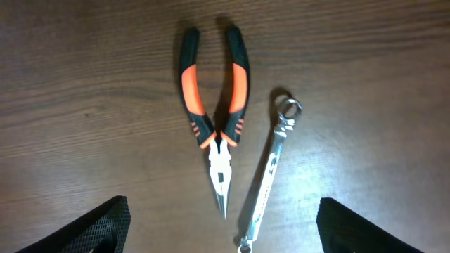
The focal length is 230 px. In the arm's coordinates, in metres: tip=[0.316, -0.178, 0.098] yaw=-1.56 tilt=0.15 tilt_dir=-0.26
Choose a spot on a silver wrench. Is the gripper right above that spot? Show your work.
Silver wrench: at (286, 122)
Spot straight below the gripper: (218, 135)
Gap right in the picture: about 0.058 m
Gap up in the picture: about 0.009 m
Picture right, in the arm's axes = (cos(yaw), sin(yaw)) = (cos(-1.56), sin(-1.56)) = (0.011, -1.000)
Picture up, in the arm's axes = (-sin(yaw), cos(yaw)) = (1.000, 0.011)
Move = gap right * picture right + gap up * picture up = 0.058 * (0.011, -1.000) + 0.009 * (1.000, 0.011) = (0.010, -0.058) m
Goal = tip + move = (0.316, -0.178) + (0.010, -0.058) = (0.326, -0.236) m
Length of the move = sqrt(0.010^2 + (-0.058)^2) = 0.059 m
Lined up (within 0.02 m)? 0.059 >= 0.02, so no
